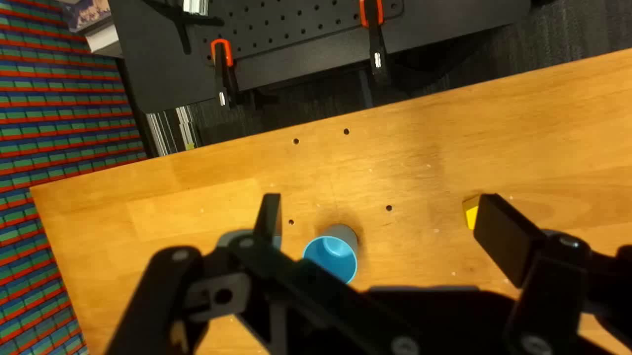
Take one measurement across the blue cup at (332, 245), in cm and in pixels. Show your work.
Real size ≈ 7.1 cm
Edge pixels: (318, 237), (357, 261)
Apparent size = √((357 − 318)² + (261 − 237)²) = 46 px
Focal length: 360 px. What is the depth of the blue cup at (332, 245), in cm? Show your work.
Depth = focal length × real size / apparent size = 360 × 7.1 / 46 = 55.6 cm
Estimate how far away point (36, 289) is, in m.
0.936
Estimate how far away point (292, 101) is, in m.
1.329
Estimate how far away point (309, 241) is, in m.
0.586
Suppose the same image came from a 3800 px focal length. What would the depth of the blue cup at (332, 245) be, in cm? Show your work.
Depth = focal length × real size / apparent size = 3800 × 7.1 / 46 = 586.5 cm
